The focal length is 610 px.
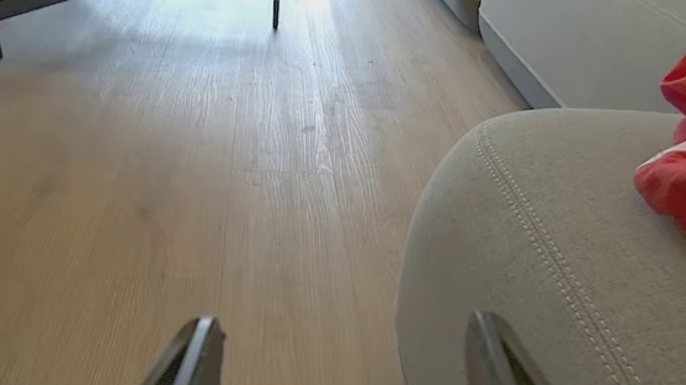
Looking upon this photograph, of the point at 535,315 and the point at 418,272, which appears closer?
the point at 535,315

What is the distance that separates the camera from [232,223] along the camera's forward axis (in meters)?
0.904

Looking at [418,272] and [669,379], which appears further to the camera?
[418,272]

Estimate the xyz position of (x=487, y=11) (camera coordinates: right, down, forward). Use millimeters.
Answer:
(348, -438, 1512)

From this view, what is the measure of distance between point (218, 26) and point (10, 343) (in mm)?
1112

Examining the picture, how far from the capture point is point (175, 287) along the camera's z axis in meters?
0.782

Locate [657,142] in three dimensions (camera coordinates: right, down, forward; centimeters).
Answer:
(22.5, -3.6, 44.1)

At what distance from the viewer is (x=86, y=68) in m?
1.322

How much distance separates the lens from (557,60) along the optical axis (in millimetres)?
1133

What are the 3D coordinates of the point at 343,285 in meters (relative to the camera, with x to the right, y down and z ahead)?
(-0.001, 0.126, 0.810)

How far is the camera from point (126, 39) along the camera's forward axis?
146.3 centimetres

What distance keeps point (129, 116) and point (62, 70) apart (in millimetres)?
265

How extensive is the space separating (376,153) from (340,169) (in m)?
0.096

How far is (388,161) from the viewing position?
3.594 ft

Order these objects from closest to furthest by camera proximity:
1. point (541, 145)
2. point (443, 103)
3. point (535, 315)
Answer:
point (535, 315), point (541, 145), point (443, 103)

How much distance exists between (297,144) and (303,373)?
53.3 centimetres

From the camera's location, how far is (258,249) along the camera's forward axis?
0.859m

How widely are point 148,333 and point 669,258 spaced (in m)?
0.573

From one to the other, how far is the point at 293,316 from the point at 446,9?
1412 mm

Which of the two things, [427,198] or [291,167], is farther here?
[291,167]

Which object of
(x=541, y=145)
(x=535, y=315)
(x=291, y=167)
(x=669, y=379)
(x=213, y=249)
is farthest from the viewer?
(x=291, y=167)

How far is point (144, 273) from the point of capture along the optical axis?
0.798m

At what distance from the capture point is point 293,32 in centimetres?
161.3
